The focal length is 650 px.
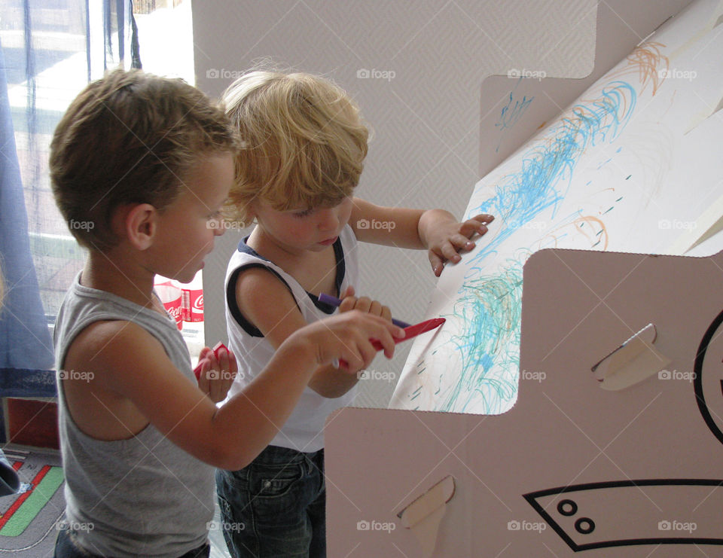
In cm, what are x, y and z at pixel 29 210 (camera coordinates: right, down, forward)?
(-87, -18, 170)

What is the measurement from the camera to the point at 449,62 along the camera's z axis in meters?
1.37

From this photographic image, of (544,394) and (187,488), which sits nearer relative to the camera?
(544,394)

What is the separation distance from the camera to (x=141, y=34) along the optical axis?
6.05 feet

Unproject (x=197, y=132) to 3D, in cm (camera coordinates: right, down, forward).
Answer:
(-16, -15, 65)

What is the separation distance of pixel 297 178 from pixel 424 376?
0.27 meters

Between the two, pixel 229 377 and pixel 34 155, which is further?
pixel 34 155

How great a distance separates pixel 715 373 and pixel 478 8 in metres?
1.09

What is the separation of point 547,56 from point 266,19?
59 cm

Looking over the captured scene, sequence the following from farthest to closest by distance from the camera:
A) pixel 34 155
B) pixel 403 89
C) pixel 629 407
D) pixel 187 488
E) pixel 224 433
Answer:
pixel 34 155 → pixel 403 89 → pixel 187 488 → pixel 224 433 → pixel 629 407

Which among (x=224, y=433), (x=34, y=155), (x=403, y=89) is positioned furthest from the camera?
(x=34, y=155)

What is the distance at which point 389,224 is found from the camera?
1008mm

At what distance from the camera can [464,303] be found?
0.73 meters

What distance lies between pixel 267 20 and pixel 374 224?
0.64m

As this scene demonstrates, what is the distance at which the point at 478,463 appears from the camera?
47 centimetres

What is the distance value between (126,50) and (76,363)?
1246 mm

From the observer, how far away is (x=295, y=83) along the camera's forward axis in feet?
2.59

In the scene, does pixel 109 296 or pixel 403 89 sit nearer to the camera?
pixel 109 296

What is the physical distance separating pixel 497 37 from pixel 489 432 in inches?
43.0

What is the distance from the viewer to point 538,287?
1.42 feet

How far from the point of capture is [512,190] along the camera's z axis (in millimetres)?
894

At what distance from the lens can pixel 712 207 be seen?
18.2 inches

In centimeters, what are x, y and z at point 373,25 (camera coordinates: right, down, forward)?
(2, -53, 136)
